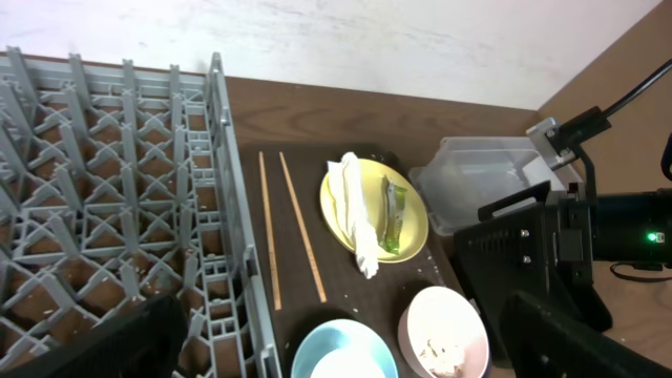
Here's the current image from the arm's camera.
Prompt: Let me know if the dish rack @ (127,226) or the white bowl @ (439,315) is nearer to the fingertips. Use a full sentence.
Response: Between the dish rack and the white bowl @ (439,315), my fingertips are closest to the dish rack.

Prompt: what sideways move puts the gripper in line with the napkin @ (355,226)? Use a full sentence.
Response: To line the gripper up with the napkin, it needs to move 0.9 in to the right.

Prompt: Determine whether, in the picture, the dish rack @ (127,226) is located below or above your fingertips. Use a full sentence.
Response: In the picture, the dish rack @ (127,226) is above the fingertips.

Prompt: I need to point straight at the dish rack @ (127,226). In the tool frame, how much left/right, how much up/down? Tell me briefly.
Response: It's 8.7 in to the left and 4.6 in down.

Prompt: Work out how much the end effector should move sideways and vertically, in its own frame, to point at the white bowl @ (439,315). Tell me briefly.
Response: You'd move 5.4 in to the right and 11.3 in down.

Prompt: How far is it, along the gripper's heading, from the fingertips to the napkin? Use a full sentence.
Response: In the gripper's forward direction, the gap from the tips to the napkin measures 13.2 in.

